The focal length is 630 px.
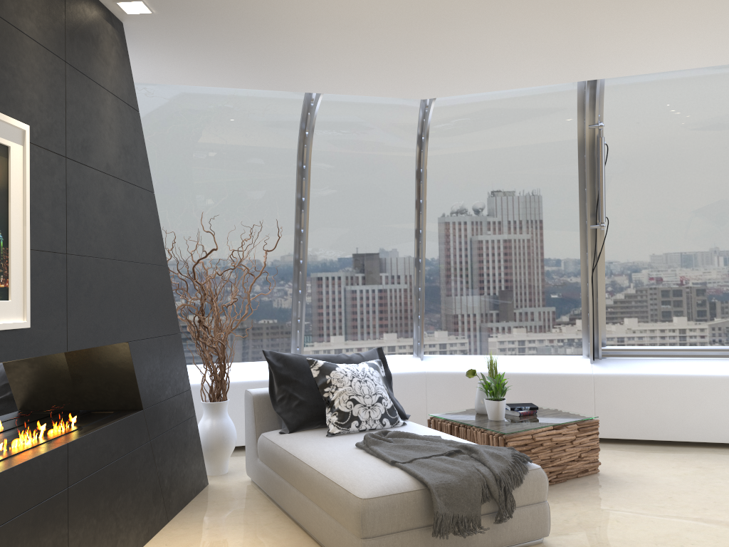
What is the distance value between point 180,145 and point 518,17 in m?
3.23

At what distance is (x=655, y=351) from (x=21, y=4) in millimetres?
5564

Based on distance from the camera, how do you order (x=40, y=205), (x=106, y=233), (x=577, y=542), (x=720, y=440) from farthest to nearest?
(x=720, y=440), (x=577, y=542), (x=106, y=233), (x=40, y=205)

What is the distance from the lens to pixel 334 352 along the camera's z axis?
6455 millimetres

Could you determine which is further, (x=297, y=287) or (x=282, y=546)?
(x=297, y=287)

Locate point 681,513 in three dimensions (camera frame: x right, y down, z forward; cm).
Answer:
(194, 147, 387)

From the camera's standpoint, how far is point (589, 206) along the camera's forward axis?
5.55 meters

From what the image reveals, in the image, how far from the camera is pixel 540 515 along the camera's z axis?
11.3 ft

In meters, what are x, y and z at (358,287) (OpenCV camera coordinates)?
(-0.06, 0.14, 6.34)

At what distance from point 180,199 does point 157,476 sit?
2.71 m

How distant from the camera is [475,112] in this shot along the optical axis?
228 inches

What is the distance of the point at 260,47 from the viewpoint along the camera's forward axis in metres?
3.83

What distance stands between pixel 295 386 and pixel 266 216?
6.56ft

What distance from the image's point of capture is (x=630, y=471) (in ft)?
15.8

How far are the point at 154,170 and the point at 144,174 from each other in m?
1.99

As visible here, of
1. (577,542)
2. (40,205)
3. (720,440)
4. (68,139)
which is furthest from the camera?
(720,440)

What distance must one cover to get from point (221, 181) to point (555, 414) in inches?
137

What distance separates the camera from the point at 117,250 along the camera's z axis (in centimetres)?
332

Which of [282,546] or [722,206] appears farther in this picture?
[722,206]

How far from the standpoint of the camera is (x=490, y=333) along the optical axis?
6435 mm

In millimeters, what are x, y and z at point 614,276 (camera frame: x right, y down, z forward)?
(2362, 30, 5959)

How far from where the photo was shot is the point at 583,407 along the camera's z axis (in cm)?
573

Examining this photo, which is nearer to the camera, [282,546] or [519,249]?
[282,546]
